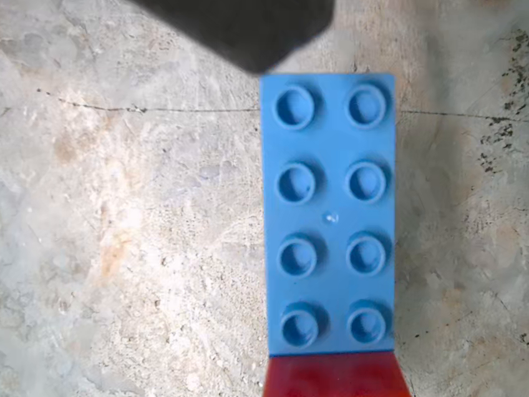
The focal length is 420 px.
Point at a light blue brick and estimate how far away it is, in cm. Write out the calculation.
Location: (325, 115)
Edge pixels: (264, 215), (393, 213)
Size in pixels = sqrt((393 - 264)^2 + (215 - 213)^2) = 129 px
Actual size ≈ 3.0 cm
Depth = focal length * actual size / size in pixels = 420 * 3.0 / 129 = 9.8 cm
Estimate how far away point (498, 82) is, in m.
0.179
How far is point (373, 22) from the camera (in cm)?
17.3
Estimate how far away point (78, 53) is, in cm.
16.5
